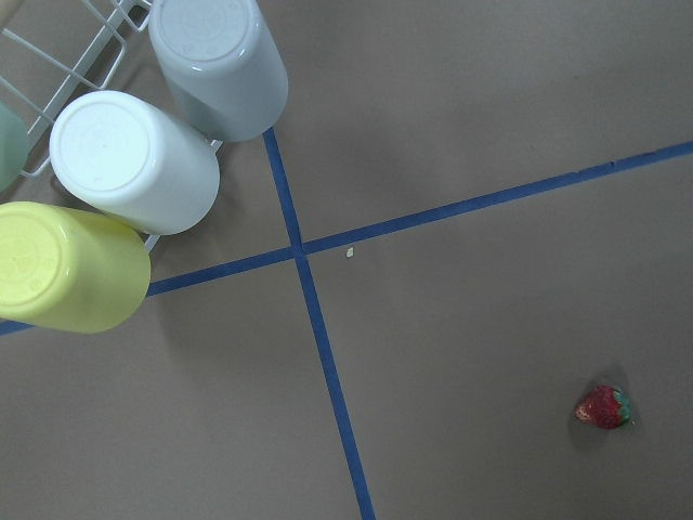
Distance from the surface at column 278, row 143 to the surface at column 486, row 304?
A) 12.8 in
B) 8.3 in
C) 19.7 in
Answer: B)
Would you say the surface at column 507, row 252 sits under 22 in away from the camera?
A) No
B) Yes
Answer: B)
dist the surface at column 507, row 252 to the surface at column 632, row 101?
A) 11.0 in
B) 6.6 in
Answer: B)
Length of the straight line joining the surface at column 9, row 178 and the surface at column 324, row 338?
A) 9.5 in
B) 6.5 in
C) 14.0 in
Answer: A)
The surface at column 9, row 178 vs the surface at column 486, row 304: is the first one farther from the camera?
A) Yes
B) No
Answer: B)
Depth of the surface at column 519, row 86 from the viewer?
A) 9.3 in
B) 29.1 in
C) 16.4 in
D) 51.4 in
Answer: C)
